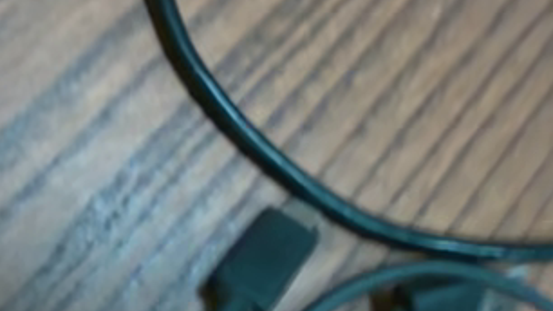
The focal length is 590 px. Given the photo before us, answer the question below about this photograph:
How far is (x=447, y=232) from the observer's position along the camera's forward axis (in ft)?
0.419

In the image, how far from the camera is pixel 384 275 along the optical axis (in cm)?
11.5

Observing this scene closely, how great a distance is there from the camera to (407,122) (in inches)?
5.28

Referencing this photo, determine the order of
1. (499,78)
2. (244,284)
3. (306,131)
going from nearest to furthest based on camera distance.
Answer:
(244,284) → (306,131) → (499,78)

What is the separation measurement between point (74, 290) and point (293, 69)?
6.4 centimetres

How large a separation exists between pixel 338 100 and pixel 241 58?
23mm

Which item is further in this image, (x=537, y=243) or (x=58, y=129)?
(x=537, y=243)

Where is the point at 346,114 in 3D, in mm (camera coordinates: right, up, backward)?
(15, 8, -130)

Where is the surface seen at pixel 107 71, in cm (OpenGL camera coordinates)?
(-3.3, 1.6, -11.6)

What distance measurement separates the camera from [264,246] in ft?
0.358

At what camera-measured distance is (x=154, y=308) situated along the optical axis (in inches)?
4.06

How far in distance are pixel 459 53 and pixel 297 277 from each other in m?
0.070

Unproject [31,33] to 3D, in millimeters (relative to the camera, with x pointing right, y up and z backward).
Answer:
(-47, 23, -114)

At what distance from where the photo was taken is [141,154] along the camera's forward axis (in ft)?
0.368

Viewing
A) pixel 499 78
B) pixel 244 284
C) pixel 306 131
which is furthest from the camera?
pixel 499 78

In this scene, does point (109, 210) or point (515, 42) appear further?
point (515, 42)

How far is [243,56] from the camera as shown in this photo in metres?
0.126

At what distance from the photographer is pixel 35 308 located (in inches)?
3.81

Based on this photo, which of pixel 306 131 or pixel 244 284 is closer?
pixel 244 284

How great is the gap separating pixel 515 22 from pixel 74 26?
0.350 ft

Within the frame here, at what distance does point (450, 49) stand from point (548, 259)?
0.053 metres

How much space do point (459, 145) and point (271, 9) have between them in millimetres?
52

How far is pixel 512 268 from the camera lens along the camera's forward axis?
130mm
